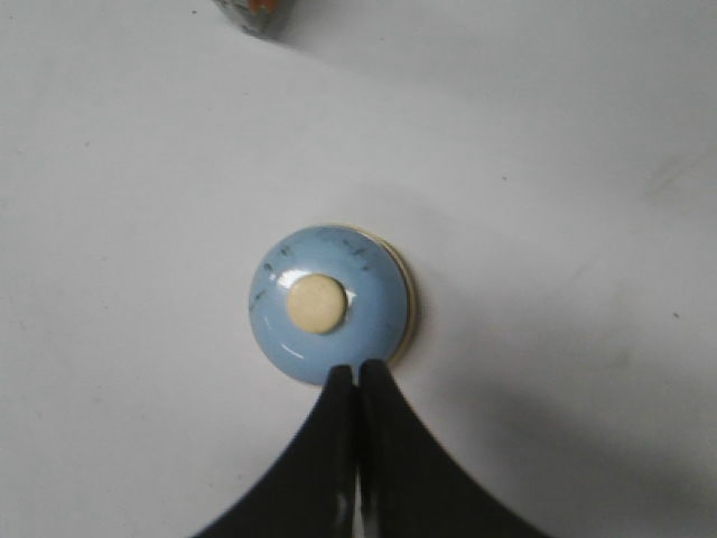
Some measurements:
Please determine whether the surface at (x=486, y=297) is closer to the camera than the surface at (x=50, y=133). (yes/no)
yes
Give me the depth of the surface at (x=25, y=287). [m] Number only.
0.245
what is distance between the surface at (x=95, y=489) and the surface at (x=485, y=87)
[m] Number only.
0.229
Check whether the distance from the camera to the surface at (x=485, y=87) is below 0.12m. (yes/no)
no
